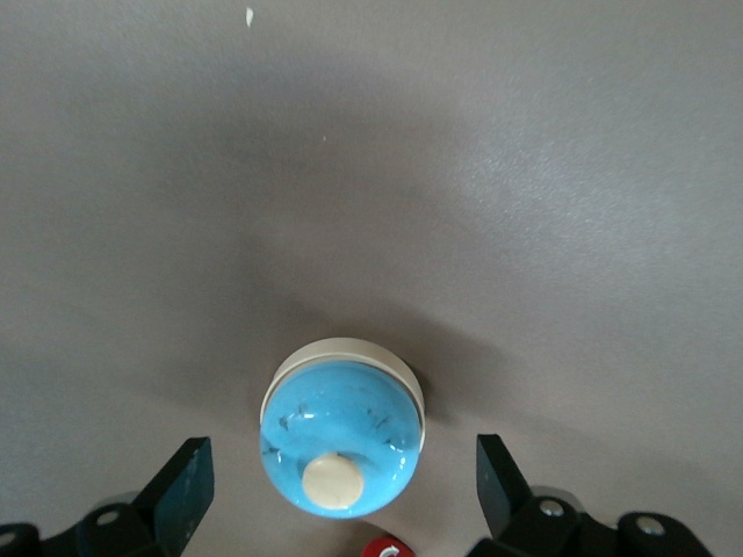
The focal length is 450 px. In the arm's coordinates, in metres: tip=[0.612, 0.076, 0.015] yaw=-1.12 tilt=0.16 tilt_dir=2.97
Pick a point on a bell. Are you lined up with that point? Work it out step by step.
Bell: at (339, 441)
Where the gripper would land: (344, 443)
Error right in the image ≈ 0.001 m
Error up in the image ≈ 0.012 m
Image right, in the arm's axes = (cos(yaw), sin(yaw)) = (cos(-1.12), sin(-1.12)) = (0.436, -0.900)
Image up, in the arm's axes = (-sin(yaw), cos(yaw)) = (0.900, 0.436)
Move = error right × image right + error up × image up = 0.001 × (0.436, -0.900) + 0.012 × (0.900, 0.436) = (0.011, 0.004) m
Goal = tip + move = (0.612, 0.076) + (0.011, 0.004) = (0.623, 0.080) m
Distance to move = √(0.011² + 0.004²) = 0.012 m
Lined up (within 0.02 m)? 0.012 < 0.02, so yes
